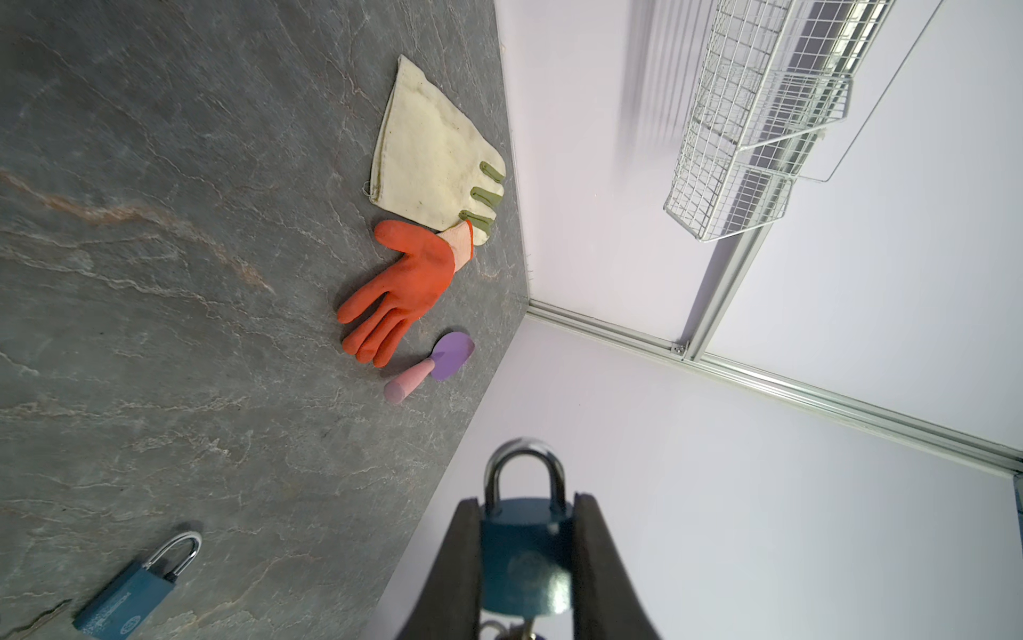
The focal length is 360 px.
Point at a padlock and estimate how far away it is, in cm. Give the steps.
Position in the image: (129, 598)
Opposite edges: (125, 569), (159, 603)
Size in pixels = √((159 - 125)² + (603 - 569)²) = 48 px
Real size ≈ 3.4 cm
Distance from the camera = focal length × real size / size in pixels = 360 × 3.4 / 48 = 25.5 cm
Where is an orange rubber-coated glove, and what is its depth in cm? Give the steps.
Position in the image: (413, 281)
Opposite edges: (364, 362), (424, 229)
Size in pixels = √((424 - 364)² + (362 - 229)²) = 146 px
Real size ≈ 15.3 cm
Distance from the camera = focal length × real size / size in pixels = 360 × 15.3 / 146 = 37.7 cm
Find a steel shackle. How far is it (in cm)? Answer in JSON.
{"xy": [534, 447], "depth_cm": 9.4}
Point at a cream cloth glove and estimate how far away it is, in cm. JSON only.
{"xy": [438, 169], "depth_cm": 41.5}
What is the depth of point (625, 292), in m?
0.779
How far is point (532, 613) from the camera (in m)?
0.087
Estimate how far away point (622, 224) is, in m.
0.654
